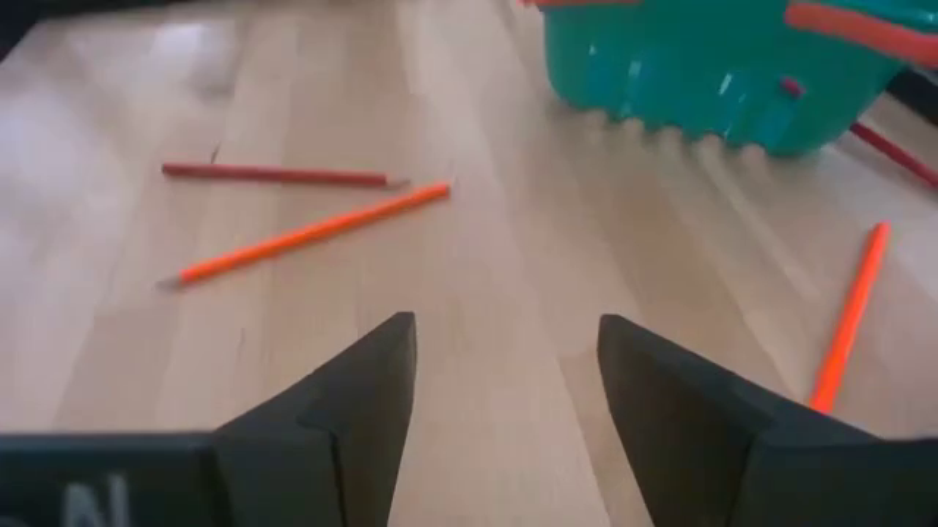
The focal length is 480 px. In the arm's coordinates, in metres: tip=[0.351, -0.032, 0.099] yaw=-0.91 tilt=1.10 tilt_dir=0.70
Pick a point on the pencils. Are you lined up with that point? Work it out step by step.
Pencils: pixel (302, 234)
Going straight down, the gripper lands at: (516, 491)
Error right in the image ≈ -0.117 m
Error up in the image ≈ 0.139 m
Image right, in the arm's axes = (cos(yaw), sin(yaw)) = (cos(-0.91), sin(-0.91)) = (0.614, -0.790)
Image up, in the arm's axes = (-sin(yaw), cos(yaw)) = (0.790, 0.614)
Move = error right · image right + error up · image up = -0.117 · (0.614, -0.790) + 0.139 · (0.790, 0.614) = (0.038, 0.178) m
Goal = tip + move = (0.351, -0.032) + (0.038, 0.178) = (0.389, 0.146) m
Distance to move = √(0.038² + 0.178²) = 0.182 m
Lined up (within 0.02 m)? 0.182 ≥ 0.02, so no
